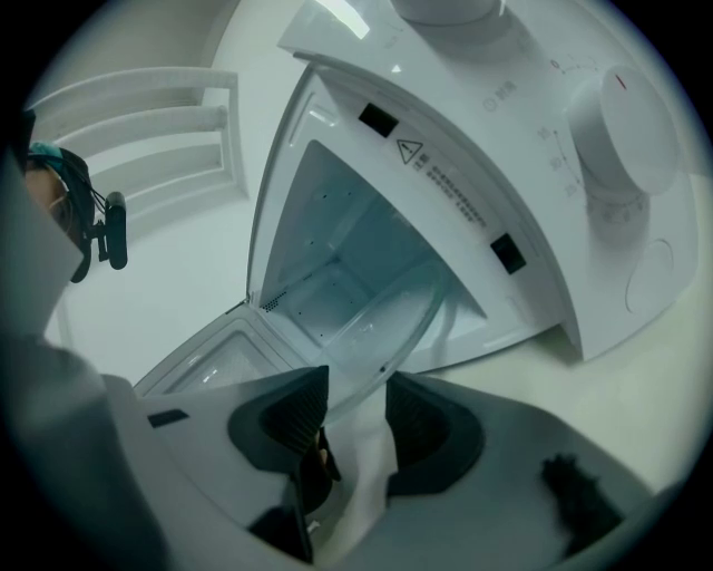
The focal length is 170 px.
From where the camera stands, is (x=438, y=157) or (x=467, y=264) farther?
(x=467, y=264)

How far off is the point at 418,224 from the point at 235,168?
3.441 feet

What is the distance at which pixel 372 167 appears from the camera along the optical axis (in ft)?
0.274

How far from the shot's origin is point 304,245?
0.290 metres

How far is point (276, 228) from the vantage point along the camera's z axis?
146mm

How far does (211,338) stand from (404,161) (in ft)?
1.068

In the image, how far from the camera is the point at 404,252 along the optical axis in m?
0.352

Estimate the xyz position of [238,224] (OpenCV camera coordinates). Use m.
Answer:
(-0.516, -0.270, 0.617)

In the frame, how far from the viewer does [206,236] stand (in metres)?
0.512

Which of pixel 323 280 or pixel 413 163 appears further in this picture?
pixel 323 280

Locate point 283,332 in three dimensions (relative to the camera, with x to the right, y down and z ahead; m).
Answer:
(-0.132, 0.081, 0.279)

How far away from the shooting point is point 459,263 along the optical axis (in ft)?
0.288

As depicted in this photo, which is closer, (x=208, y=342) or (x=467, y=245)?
(x=467, y=245)

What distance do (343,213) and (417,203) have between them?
23.6 centimetres

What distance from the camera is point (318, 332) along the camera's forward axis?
0.342 meters

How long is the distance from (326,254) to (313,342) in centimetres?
20.2

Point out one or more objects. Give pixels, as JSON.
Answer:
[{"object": "plate", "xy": [383, 329]}]

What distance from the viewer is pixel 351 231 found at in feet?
1.233
